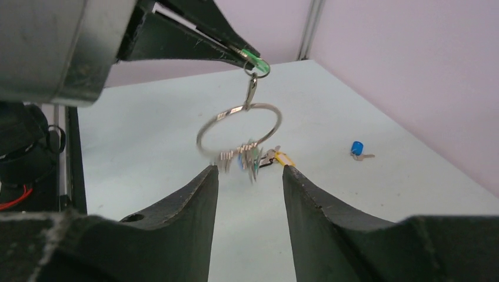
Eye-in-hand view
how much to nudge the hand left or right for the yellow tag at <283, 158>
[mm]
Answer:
Best guess: 63 mm to the right.
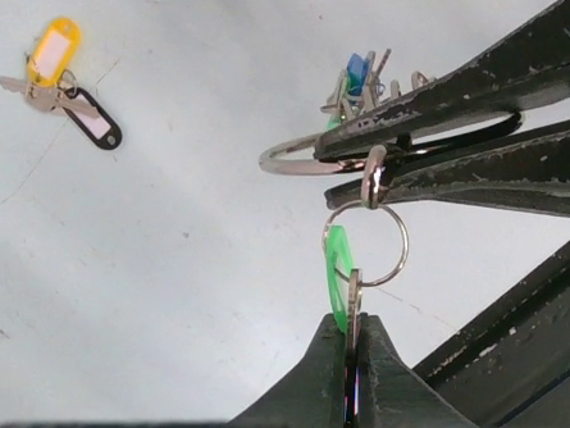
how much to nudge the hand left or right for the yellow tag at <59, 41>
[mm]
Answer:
Best guess: 199 mm to the left.
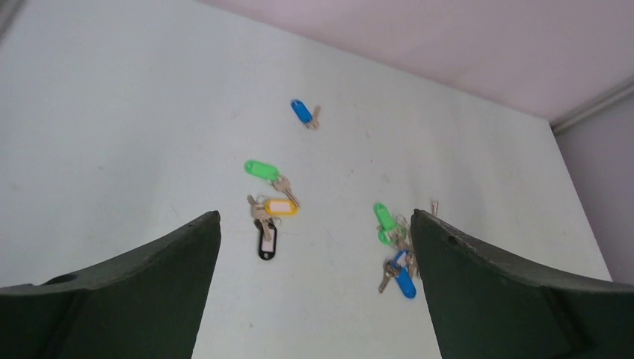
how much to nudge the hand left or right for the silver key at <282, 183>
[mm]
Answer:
Best guess: 50 mm to the left.
